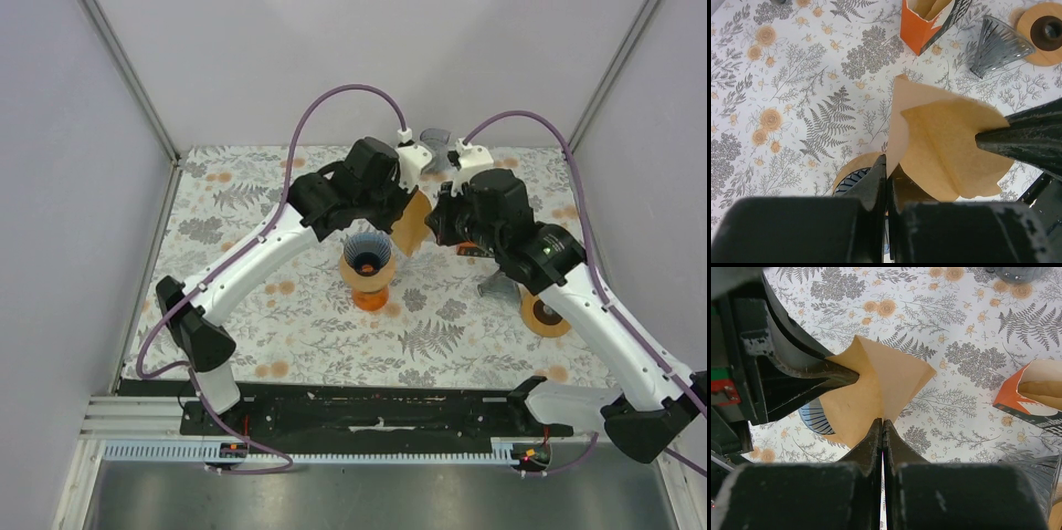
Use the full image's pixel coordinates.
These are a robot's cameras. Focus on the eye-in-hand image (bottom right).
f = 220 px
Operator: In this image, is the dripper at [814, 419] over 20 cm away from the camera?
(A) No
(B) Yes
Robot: B
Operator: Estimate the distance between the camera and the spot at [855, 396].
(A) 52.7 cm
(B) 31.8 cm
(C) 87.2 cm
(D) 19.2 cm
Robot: D
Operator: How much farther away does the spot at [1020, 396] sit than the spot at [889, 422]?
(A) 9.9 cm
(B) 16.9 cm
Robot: B
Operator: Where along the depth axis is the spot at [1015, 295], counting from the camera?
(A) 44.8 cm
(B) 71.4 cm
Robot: A
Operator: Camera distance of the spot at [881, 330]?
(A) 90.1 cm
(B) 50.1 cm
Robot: B
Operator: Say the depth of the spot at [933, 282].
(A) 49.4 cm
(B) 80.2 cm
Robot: A
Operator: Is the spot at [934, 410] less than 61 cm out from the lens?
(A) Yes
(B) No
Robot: A
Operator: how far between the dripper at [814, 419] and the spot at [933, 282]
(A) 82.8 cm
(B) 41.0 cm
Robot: B
